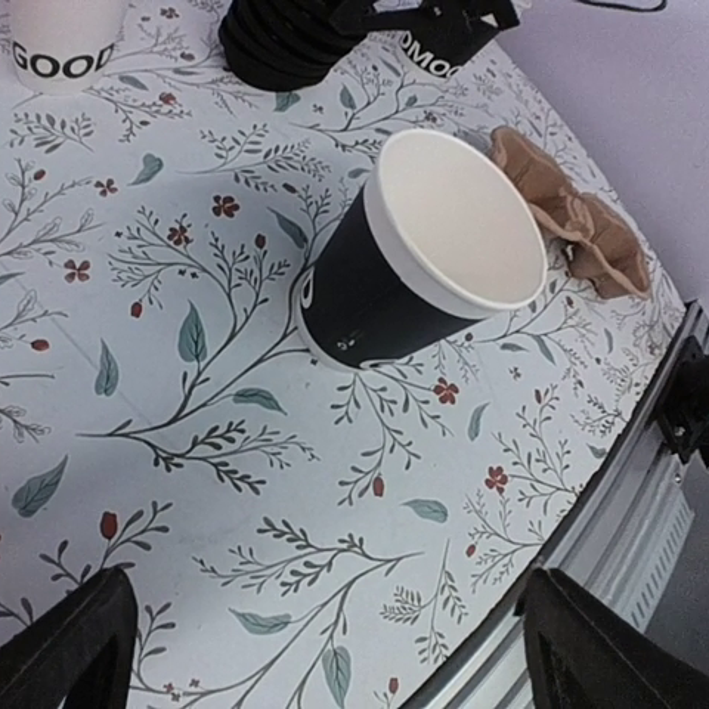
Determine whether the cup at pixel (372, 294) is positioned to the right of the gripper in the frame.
Yes
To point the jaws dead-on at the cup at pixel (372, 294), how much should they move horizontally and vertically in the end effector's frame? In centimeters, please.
right: 2 / up: 2
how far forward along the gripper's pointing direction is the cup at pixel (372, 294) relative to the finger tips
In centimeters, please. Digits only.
13
